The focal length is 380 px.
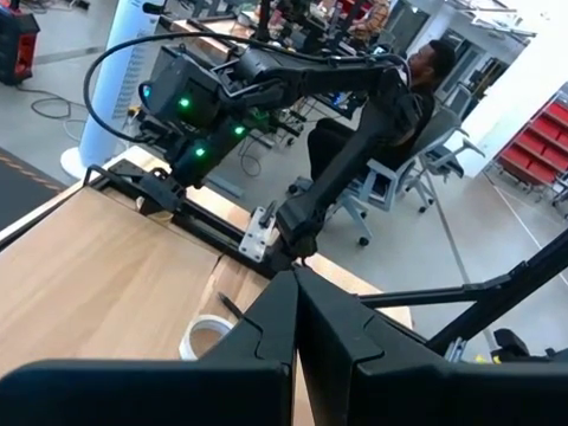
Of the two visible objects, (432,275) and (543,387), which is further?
(432,275)

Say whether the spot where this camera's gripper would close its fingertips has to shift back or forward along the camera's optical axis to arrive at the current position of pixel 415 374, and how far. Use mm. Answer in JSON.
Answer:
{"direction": "back", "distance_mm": 68}

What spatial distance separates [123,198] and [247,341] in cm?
72.3

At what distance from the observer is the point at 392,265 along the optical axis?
2.587 m

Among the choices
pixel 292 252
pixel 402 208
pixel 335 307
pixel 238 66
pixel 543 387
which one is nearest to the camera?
pixel 543 387

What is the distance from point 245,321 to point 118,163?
0.772m

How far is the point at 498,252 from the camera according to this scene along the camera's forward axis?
374.8cm

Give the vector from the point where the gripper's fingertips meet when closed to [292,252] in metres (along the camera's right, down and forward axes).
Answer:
(0.013, 0.055, 0.616)

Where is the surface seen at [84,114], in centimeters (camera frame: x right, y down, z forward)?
(-119.4, -59.1, 221.4)

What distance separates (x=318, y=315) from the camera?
0.078 m

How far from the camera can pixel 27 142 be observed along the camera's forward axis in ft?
5.873

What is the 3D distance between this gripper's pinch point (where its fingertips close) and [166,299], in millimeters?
348

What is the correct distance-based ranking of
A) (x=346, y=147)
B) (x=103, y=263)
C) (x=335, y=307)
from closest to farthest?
(x=335, y=307)
(x=103, y=263)
(x=346, y=147)

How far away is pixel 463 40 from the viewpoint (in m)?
4.669

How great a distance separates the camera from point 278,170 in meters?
2.847

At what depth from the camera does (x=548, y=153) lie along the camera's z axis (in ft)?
15.842

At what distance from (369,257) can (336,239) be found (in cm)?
25.1

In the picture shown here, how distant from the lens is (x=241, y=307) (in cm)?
66.8

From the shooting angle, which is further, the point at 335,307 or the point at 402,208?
the point at 402,208

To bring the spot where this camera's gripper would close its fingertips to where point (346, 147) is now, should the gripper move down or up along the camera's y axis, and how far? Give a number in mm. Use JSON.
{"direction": "up", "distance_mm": 130}

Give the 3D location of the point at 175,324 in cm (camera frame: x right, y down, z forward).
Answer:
(-11.5, 11.9, 39.8)

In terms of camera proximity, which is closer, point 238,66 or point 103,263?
point 103,263

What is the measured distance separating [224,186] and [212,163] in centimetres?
181.5

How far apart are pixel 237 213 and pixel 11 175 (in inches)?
51.62

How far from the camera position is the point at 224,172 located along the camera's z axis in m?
2.436

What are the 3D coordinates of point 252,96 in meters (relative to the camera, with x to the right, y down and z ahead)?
(-0.039, -0.144, 0.473)

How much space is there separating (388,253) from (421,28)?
3.263 m
